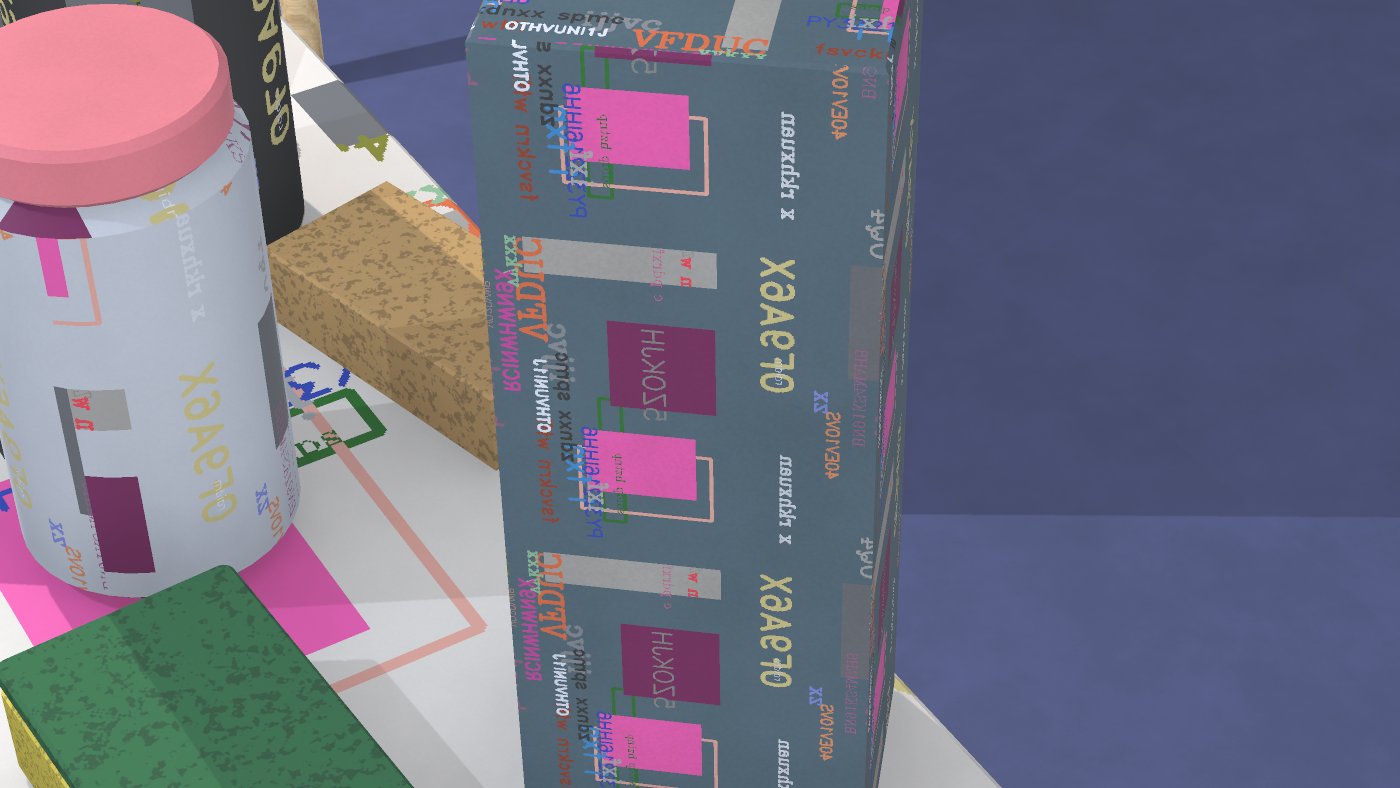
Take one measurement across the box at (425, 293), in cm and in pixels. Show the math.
Real span ≈ 5.0 cm
Endpoints: (366, 381), (468, 231)
Span in pixels = √((468 − 366)² + (381 − 231)²) = 181 px
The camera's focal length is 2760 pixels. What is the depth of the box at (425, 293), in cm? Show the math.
Depth = focal length × real span / span in pixels = 2760 × 5.0 / 181 = 76.2 cm
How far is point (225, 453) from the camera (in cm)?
65.7
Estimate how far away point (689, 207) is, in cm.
49.4
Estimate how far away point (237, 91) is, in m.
0.742
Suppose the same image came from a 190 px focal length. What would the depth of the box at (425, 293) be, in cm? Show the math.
Depth = focal length × real span / span in pixels = 190 × 5.0 / 181 = 5.2 cm
